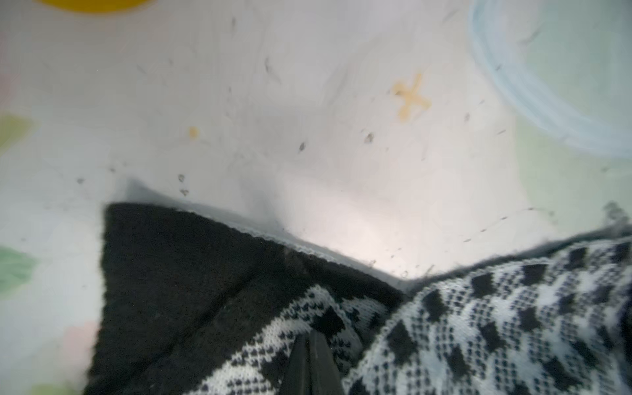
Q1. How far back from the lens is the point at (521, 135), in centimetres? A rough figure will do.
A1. 13

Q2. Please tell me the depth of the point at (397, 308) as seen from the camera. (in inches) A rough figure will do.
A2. 5

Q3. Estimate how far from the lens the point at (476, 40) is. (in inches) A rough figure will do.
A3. 4

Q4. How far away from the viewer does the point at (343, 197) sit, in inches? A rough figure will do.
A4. 5

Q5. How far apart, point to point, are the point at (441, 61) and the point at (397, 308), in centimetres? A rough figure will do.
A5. 13

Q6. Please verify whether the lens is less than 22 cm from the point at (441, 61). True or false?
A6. true

